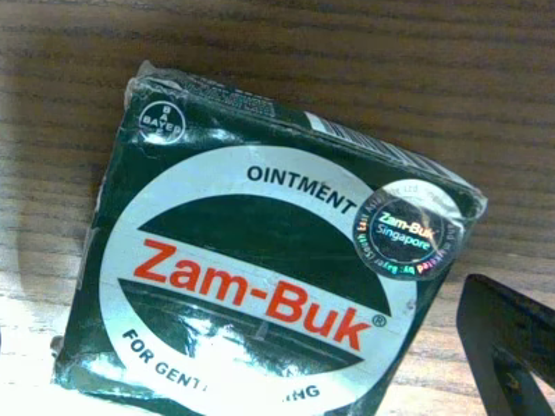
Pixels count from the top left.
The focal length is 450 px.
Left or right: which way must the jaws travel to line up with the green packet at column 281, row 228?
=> Pretty sure it's right.
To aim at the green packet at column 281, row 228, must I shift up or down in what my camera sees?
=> That's a move up.
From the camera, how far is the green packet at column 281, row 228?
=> About 82 mm from the camera.
